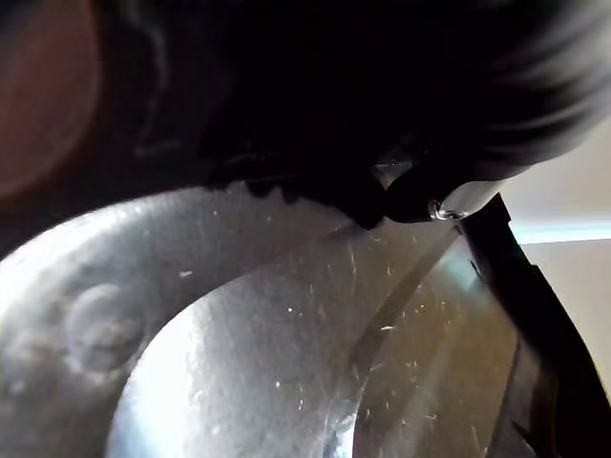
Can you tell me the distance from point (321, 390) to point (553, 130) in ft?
0.301

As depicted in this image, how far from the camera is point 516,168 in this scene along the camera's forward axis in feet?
0.248

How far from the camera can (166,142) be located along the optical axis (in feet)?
0.278

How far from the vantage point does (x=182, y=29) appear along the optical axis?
7.2cm

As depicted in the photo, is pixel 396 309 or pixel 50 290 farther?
pixel 396 309

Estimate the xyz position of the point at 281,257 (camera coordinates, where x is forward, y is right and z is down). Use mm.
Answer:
(95, -10, 6)

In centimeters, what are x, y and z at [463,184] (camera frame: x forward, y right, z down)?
(7.8, 4.0, -1.5)

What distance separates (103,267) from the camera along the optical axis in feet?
0.256

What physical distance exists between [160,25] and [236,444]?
0.385 feet

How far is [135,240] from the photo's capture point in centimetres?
8.1

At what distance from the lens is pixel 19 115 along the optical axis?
0.070m

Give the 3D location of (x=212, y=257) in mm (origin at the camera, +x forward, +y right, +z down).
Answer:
(90, -31, 6)

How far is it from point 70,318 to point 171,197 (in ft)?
0.130

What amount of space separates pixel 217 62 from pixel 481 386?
0.161m

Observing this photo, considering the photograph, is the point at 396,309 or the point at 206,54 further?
the point at 396,309

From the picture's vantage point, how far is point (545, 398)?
0.566 ft

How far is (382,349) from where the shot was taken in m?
0.095

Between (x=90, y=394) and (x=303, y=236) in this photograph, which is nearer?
(x=90, y=394)

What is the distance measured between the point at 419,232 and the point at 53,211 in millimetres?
121

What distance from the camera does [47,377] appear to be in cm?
6.8
